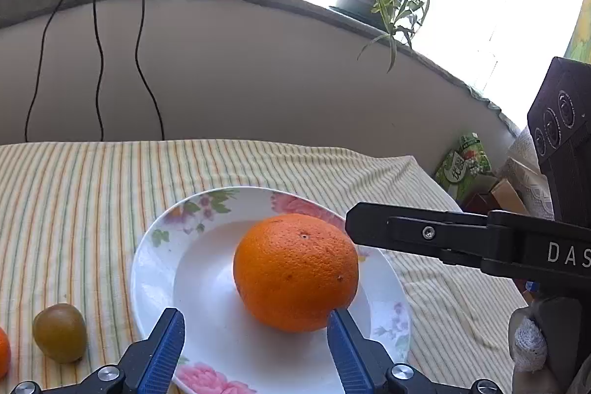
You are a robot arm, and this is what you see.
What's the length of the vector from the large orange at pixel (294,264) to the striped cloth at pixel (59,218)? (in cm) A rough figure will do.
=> About 18 cm, straight-line.
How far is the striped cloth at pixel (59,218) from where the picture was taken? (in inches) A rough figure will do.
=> I'd estimate 8 in.
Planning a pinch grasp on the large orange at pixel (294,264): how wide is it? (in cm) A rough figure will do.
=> About 7 cm across.
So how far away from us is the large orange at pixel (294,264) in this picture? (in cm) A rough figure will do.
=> 15 cm from the camera.
